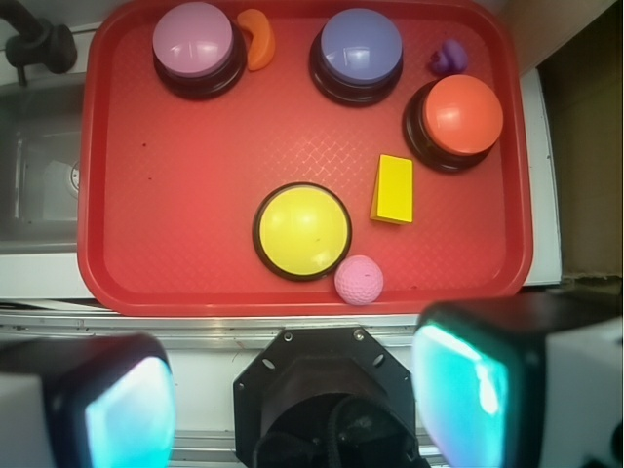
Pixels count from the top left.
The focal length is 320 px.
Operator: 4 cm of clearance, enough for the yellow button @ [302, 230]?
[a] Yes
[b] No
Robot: [b]
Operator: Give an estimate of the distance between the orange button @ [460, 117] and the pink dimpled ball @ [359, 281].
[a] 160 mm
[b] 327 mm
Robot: [a]
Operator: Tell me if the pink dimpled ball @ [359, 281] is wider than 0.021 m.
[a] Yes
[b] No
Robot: [a]
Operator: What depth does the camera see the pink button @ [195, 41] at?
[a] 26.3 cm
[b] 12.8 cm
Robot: [a]
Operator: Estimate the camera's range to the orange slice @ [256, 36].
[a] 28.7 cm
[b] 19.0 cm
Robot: [a]
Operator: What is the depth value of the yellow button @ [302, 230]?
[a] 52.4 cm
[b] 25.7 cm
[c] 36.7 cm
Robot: [b]
